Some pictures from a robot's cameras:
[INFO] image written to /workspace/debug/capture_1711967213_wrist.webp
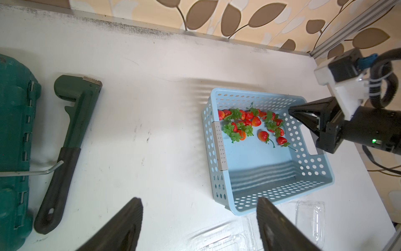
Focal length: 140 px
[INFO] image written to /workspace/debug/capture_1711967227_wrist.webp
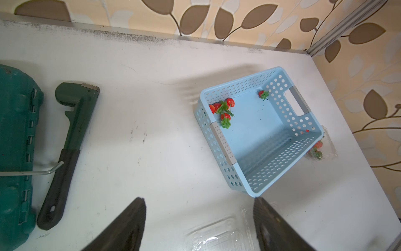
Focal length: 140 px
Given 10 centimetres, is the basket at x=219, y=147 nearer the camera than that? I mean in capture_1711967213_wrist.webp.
No
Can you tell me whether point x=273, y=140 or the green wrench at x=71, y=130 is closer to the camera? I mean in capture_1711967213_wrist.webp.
Depth-wise, of point x=273, y=140 and the green wrench at x=71, y=130, the nearer is the green wrench at x=71, y=130.
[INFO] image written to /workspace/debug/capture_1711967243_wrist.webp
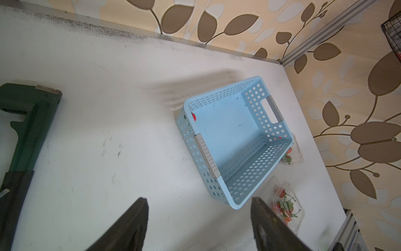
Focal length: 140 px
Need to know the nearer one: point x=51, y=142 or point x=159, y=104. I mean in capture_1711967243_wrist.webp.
Of point x=159, y=104 and point x=51, y=142, the one nearer the lens is point x=51, y=142.
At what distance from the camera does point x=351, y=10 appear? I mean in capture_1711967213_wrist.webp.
Looking through the camera, point x=351, y=10 is about 52.5 centimetres away.
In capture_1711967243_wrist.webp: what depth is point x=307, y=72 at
From where the picture was taken, point x=307, y=72 is about 69.5 centimetres away.
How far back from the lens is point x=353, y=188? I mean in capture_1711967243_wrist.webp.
The distance between the lens and point x=353, y=188 is 60.3 centimetres.
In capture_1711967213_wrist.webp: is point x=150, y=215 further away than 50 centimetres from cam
No
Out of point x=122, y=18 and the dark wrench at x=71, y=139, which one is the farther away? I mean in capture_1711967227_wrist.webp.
As for point x=122, y=18 and the dark wrench at x=71, y=139, the farther away is point x=122, y=18.
